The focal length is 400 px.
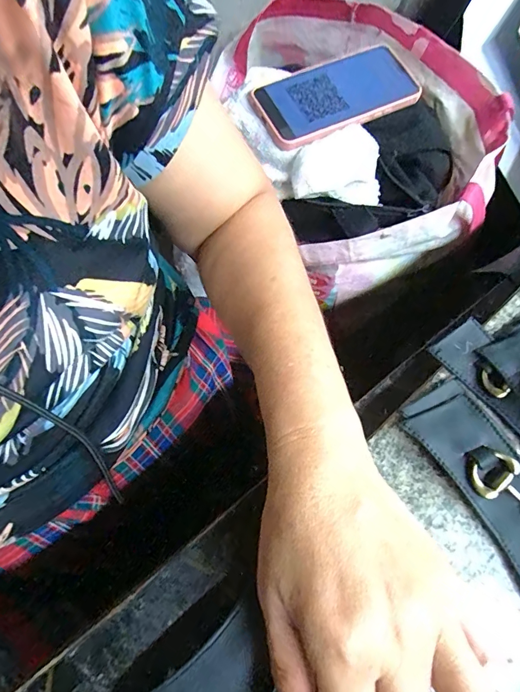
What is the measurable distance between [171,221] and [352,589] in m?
0.245

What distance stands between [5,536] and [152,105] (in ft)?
0.978

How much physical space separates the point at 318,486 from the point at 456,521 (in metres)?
0.094

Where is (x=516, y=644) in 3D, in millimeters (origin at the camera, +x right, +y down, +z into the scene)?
(127, 149, 198)

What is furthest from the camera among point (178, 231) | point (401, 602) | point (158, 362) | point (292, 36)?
point (292, 36)

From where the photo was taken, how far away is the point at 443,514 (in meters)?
0.222

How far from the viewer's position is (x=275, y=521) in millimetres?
185

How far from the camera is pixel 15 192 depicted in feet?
0.620

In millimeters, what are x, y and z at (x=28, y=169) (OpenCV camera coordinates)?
(-110, -84, 191)

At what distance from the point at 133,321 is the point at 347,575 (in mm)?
196

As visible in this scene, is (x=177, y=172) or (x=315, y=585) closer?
(x=315, y=585)

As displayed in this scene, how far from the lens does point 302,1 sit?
446 millimetres

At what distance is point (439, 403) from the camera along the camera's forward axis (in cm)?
23.6

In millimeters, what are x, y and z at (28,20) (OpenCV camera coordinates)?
(-90, -126, 155)

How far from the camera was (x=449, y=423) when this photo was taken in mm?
228

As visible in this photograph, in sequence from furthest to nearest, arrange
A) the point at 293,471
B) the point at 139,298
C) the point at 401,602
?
the point at 139,298
the point at 293,471
the point at 401,602

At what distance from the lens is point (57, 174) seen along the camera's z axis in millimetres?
198

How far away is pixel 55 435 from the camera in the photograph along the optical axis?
10.71 inches

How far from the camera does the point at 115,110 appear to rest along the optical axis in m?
0.201

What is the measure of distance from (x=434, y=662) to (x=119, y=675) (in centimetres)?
15.9

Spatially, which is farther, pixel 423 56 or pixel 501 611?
pixel 423 56

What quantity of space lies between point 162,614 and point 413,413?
18.0 centimetres

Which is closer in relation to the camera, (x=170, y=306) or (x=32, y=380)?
(x=32, y=380)
